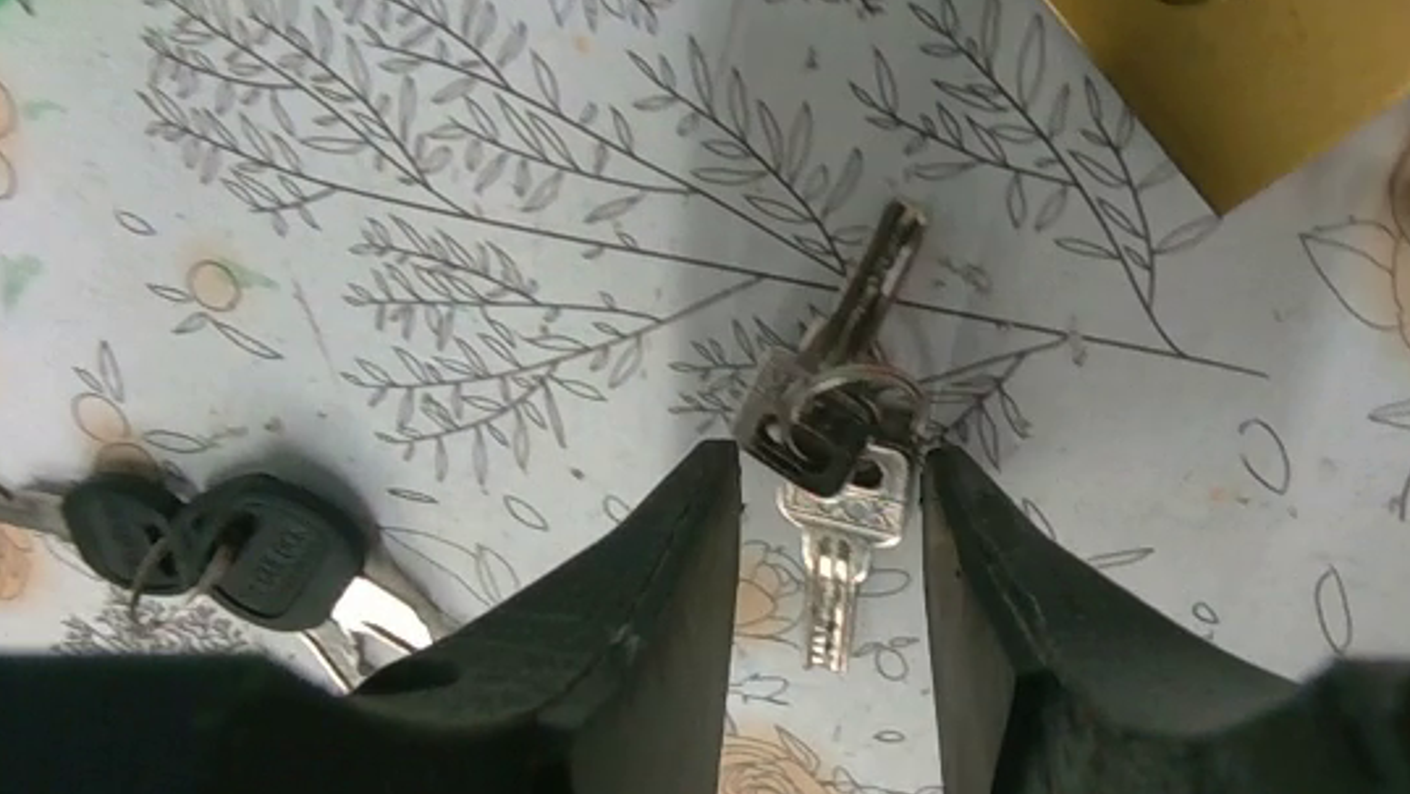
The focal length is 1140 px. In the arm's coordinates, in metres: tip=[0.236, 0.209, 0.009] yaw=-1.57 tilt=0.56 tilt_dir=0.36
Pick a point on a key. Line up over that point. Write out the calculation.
Key: pixel (829, 399)
Spot straight below the gripper: (830, 471)
Offset right in the image: about 0.001 m
Offset up in the image: about 0.010 m
Image right, in the arm's axes = (cos(yaw), sin(yaw)) = (cos(-1.57), sin(-1.57)) = (0.001, -1.000)
Image up, in the arm's axes = (-sin(yaw), cos(yaw)) = (1.000, 0.001)
Move = offset right * image right + offset up * image up = 0.001 * (0.001, -1.000) + 0.010 * (1.000, 0.001) = (0.010, -0.001) m
Goal = tip + move = (0.236, 0.209) + (0.010, -0.001) = (0.246, 0.208) m
Length of the move = sqrt(0.010^2 + (-0.001)^2) = 0.010 m
Lined up before moving (within 0.02 m)? 0.010 < 0.02, so yes
